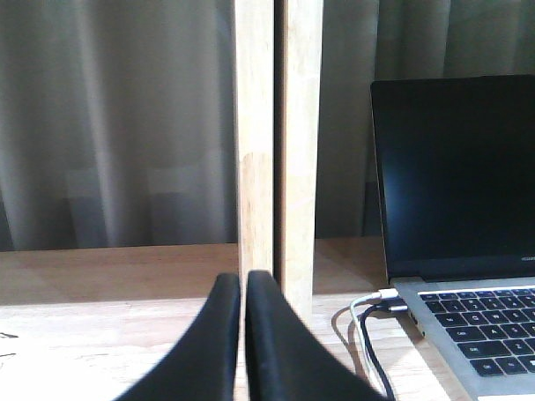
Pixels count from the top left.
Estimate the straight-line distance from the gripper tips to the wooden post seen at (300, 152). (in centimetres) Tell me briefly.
Estimated at 12.8 cm.
